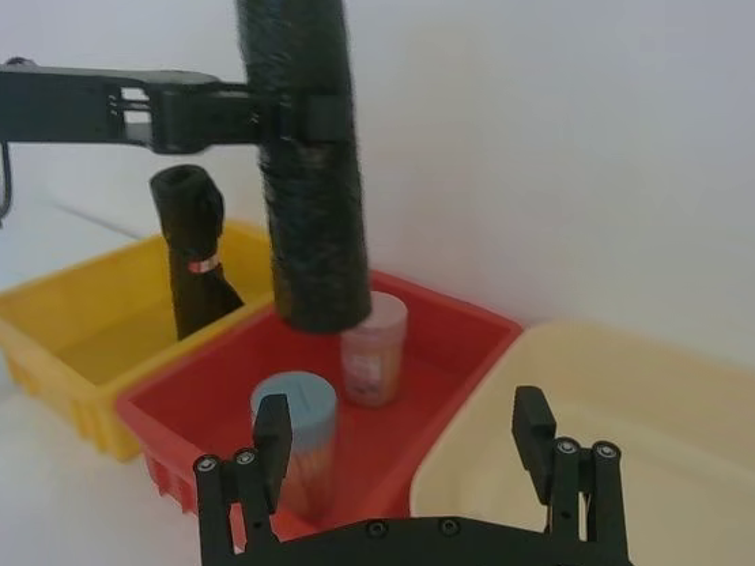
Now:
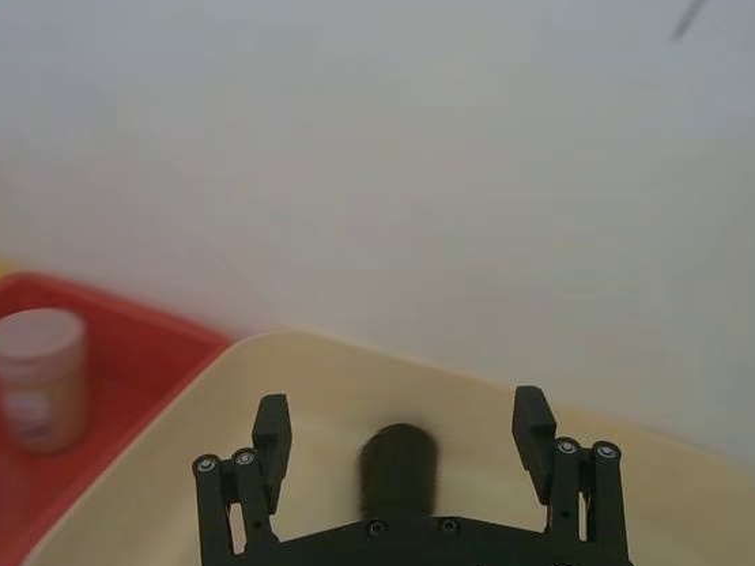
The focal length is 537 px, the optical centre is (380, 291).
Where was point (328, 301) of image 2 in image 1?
[613, 295]
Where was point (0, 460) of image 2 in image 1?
[340, 408]
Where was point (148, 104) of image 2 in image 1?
[463, 122]
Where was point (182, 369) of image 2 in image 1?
[474, 349]
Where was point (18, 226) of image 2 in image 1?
hidden
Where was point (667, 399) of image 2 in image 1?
out of view
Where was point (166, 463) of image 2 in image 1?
[482, 423]
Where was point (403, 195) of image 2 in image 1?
[707, 194]
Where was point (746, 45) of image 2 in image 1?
out of view
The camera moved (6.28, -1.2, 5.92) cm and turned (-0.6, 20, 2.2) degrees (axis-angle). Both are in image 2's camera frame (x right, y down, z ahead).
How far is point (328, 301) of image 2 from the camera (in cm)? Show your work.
Match in image 1: (613, 295)
Lens distortion: small
With the camera's turn undone = (613, 295) rotated by (0.6, -20, -2.2) degrees = (412, 284)
Shift in x = 412 − 328 = 84 px
Pixels from centre = 412 − 380 = 32 px
Depth = (focal length × move right − pixels from centre × move ahead) ÷ shift = (537 × 6.28 − 32 × 5.92) ÷ 84 = (3372.36 − 189.44) ÷ 84 = 3182.92 ÷ 84 = 37.9 cm
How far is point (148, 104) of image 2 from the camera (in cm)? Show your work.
Match in image 1: (463, 122)
Lens distortion: small
With the camera's turn undone = (463, 122) rotated by (0.6, -20, -2.2) degrees = (267, 115)
Shift in x = 267 − 148 = 119 px
Pixels from centre = 267 − 380 = -113 px
Depth = (focal length × move right − pixels from centre × move ahead) ÷ shift = (537 × 6.28 − (-113) × 5.92) ÷ 119 = (3372.36 − (-668.96)) ÷ 119 = 4041.32 ÷ 119 = 34.0 cm
